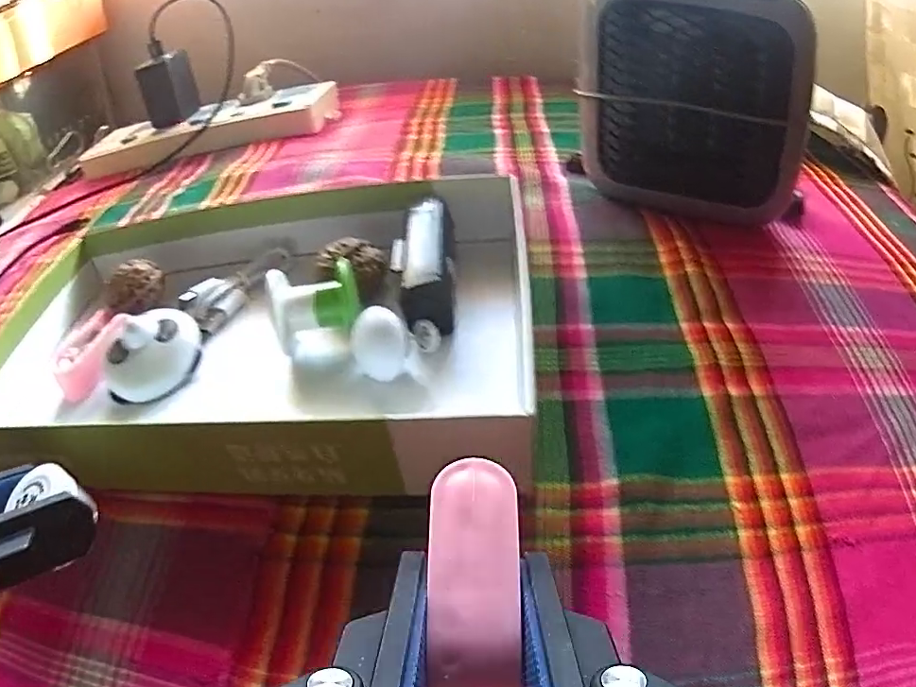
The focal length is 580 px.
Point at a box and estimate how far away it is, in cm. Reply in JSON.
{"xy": [253, 423], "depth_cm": 15.1}
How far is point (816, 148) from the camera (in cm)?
36.3
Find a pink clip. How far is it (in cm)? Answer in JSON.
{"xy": [474, 627], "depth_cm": 10.3}
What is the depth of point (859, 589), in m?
0.140
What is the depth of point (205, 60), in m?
0.533
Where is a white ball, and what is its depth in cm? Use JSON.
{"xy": [379, 338], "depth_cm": 19.6}
